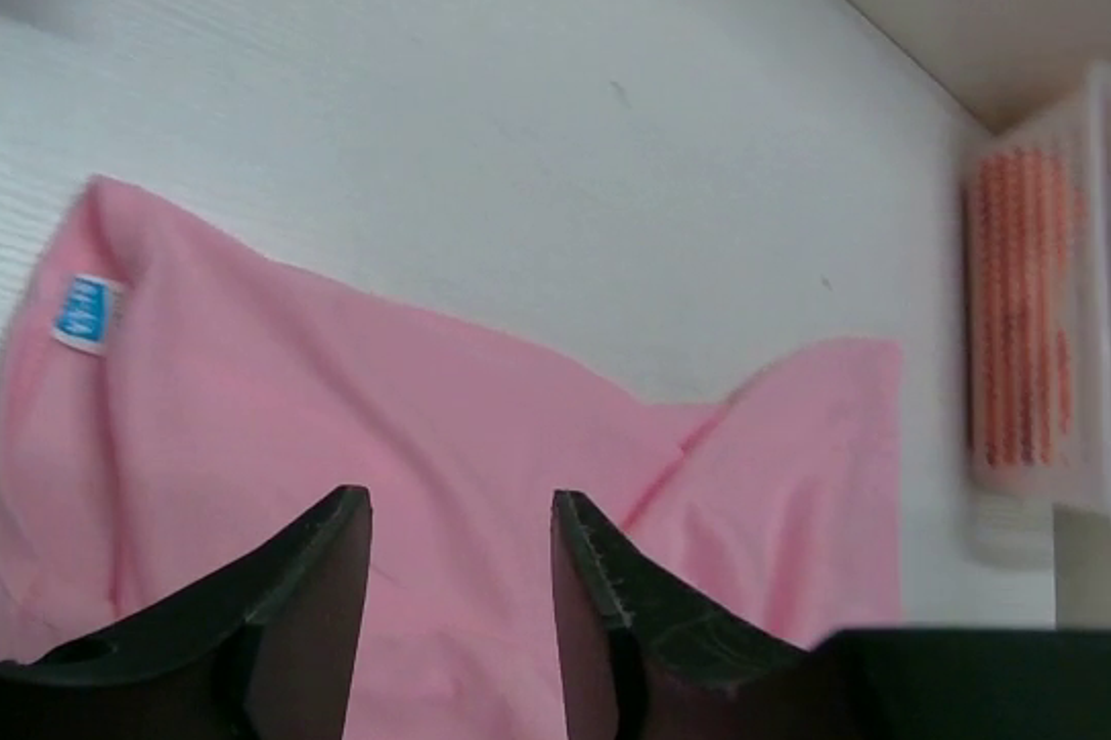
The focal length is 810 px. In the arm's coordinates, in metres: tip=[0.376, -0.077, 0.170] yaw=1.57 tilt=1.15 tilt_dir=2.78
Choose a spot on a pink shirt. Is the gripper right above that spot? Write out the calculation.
Pink shirt: at (461, 389)
Where the gripper would land: (185, 516)
Gap right in the image: about 0.113 m
Gap up in the image: about 0.055 m
Image right, in the arm's axes = (cos(yaw), sin(yaw)) = (cos(1.57), sin(1.57)) = (0.001, 1.000)
Image up, in the arm's axes = (-sin(yaw), cos(yaw)) = (-1.000, 0.001)
Move = gap right * image right + gap up * image up = 0.113 * (0.001, 1.000) + 0.055 * (-1.000, 0.001) = (-0.055, 0.113) m
Target = tip + move = (0.376, -0.077) + (-0.055, 0.113) = (0.321, 0.036) m
Distance to move = sqrt((-0.055)^2 + 0.113^2) = 0.126 m
Lined up (within 0.02 m)? 0.126 >= 0.02, so no
